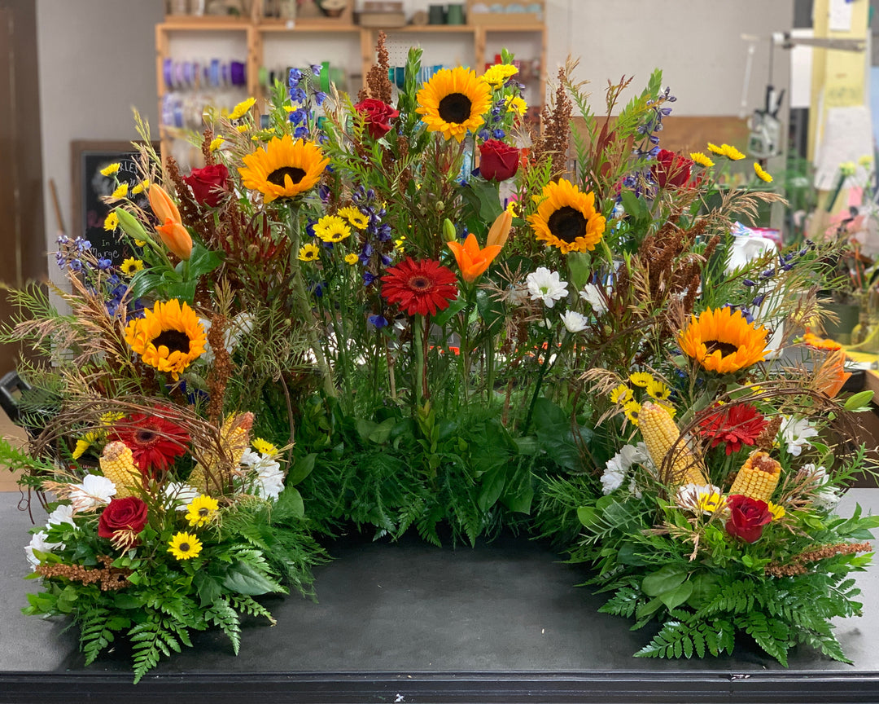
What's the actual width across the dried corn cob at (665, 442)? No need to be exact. 5 cm
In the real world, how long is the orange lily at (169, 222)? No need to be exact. 11 cm
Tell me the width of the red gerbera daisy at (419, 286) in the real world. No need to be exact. 10 cm
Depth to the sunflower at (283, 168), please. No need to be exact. 181 cm
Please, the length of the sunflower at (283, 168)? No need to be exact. 12 cm
